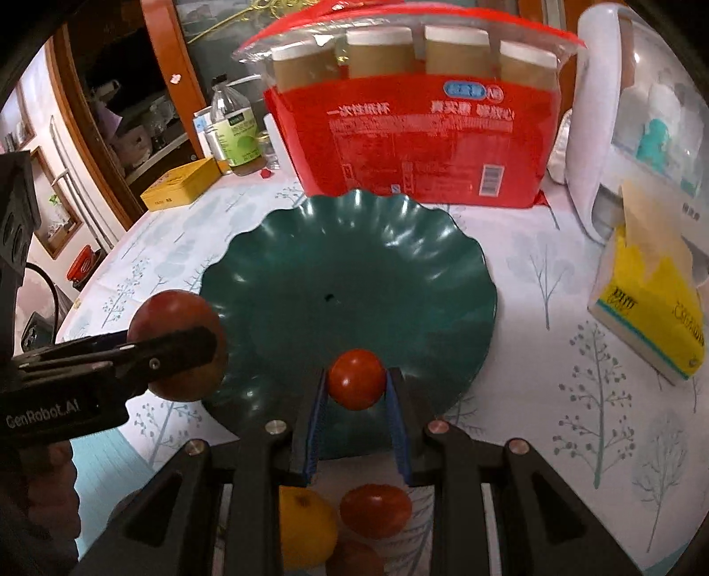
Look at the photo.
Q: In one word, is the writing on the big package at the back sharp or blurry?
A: Sharp
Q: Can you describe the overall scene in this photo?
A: Black robotic grippers are working over a table with a pale, tree-patterned cover, where a dark green scalloped plate sits among several round fruits. Behind the plate is a red package of paper cups, with a yellow box and a clear bottle to the left. A white appliance and a yellow pack of tissues are on the right.
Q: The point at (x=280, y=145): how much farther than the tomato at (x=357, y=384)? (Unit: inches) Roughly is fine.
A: 9 inches.
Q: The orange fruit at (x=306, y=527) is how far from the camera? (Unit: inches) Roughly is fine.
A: 3 inches.
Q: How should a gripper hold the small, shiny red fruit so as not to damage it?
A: It should close gently and use only light pressure, since the fruit could be squashed or bruised.
